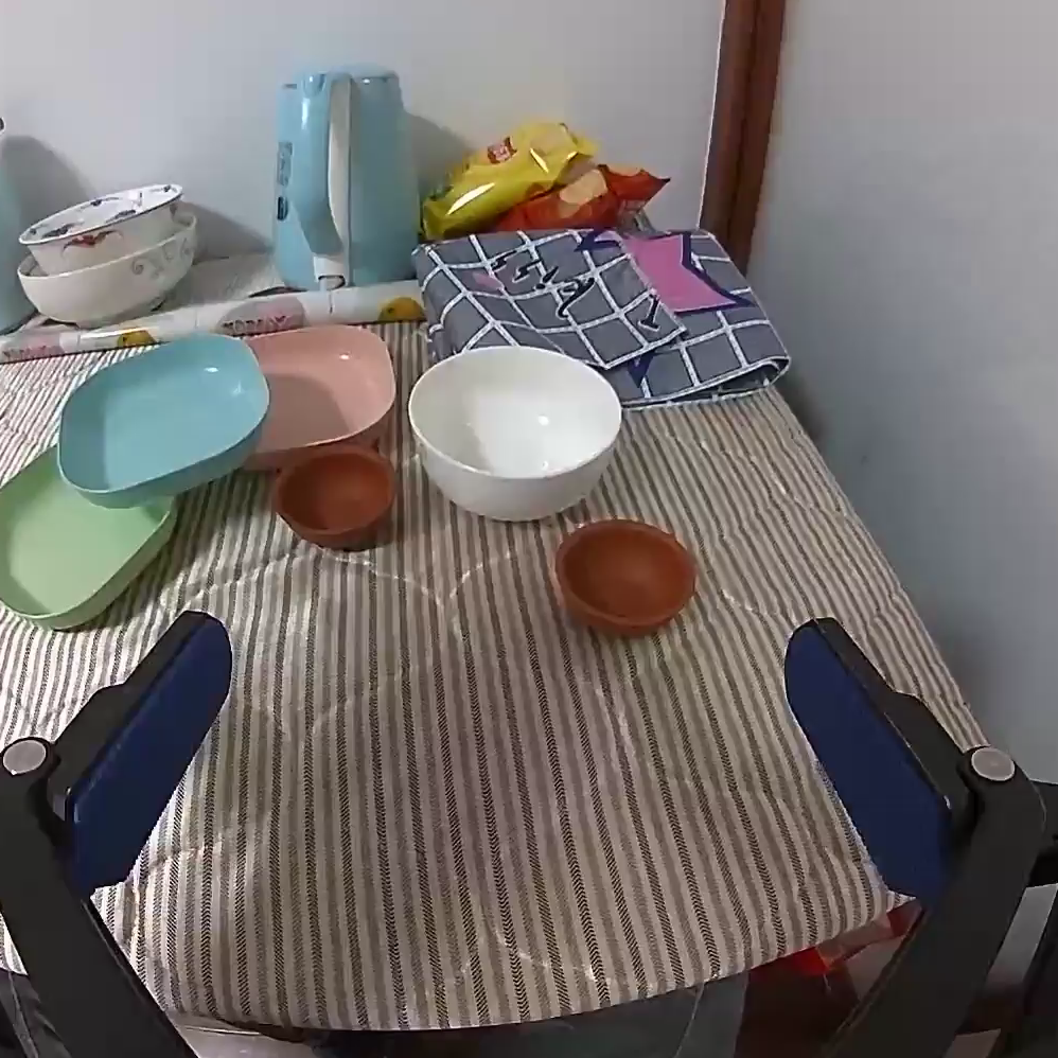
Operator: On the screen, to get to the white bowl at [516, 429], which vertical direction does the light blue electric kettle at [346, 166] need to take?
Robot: down
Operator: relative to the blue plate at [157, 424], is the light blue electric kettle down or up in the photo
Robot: up
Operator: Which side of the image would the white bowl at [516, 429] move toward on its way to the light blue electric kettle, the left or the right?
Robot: left
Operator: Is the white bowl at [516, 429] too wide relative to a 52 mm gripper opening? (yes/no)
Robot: Yes
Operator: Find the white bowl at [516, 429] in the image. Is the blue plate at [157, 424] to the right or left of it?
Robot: left
